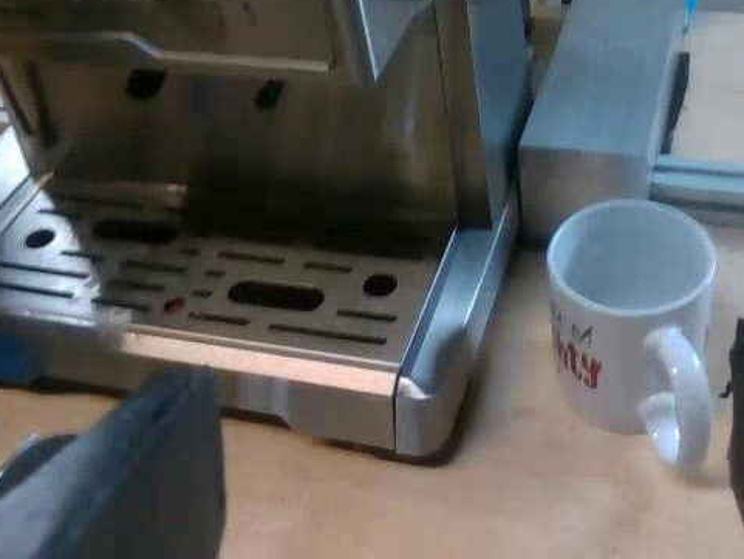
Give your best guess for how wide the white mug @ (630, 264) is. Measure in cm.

roughly 7.5 centimetres

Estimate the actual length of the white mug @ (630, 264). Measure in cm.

roughly 12.0 centimetres

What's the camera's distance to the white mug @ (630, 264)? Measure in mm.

roughly 512 millimetres

